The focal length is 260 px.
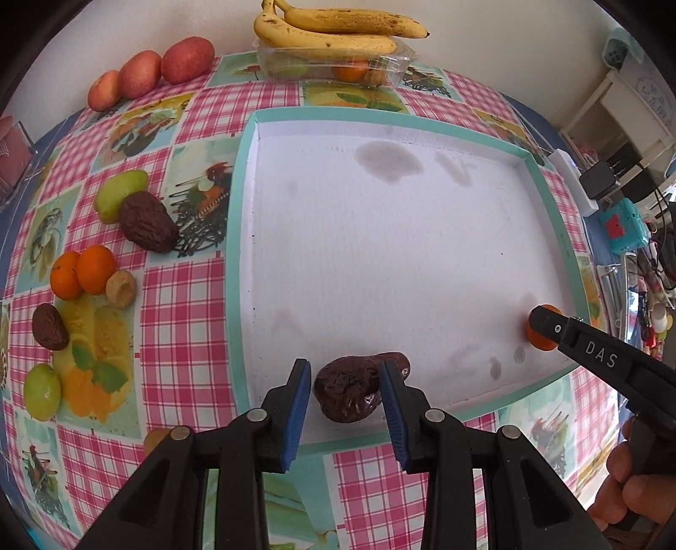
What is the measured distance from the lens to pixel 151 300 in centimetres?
14.3

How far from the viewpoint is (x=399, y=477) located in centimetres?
13.6

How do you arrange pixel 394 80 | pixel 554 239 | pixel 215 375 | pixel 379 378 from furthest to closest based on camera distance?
1. pixel 394 80
2. pixel 554 239
3. pixel 215 375
4. pixel 379 378

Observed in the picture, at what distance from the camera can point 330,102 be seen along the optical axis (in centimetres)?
21.1

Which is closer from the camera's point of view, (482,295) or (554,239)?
(482,295)

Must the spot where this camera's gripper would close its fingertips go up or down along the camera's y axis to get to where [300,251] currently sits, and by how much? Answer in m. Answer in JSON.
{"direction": "up", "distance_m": 0.064}

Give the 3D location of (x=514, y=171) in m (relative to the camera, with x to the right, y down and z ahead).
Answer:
(0.200, -0.146, 0.226)

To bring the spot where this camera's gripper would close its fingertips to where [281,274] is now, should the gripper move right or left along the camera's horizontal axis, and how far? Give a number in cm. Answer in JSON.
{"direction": "left", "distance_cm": 3.7}

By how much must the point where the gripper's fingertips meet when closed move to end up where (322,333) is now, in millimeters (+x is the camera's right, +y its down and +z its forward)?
(-11, -14, 21)

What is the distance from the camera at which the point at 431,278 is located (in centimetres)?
17.2

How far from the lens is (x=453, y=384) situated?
157mm

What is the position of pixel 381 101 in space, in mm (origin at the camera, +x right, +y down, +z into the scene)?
(43, -216, 225)

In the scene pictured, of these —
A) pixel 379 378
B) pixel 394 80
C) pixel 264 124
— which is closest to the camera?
pixel 379 378

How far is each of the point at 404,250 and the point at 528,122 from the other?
428mm

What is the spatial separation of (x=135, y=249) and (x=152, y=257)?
0.022 meters

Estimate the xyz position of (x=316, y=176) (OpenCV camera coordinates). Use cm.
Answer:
(-1.9, -9.0, 17.9)

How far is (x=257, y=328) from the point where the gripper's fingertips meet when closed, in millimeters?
55

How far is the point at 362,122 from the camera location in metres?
0.182

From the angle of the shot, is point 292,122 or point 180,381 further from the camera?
point 292,122

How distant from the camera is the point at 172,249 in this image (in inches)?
6.05

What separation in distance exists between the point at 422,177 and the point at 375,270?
0.100 metres

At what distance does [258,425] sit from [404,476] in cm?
12.2

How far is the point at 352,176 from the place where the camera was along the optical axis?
0.184m

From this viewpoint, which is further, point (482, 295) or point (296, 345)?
point (482, 295)

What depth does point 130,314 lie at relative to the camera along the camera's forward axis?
0.137 metres

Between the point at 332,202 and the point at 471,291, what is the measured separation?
0.393ft

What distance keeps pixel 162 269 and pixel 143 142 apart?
16.1 cm
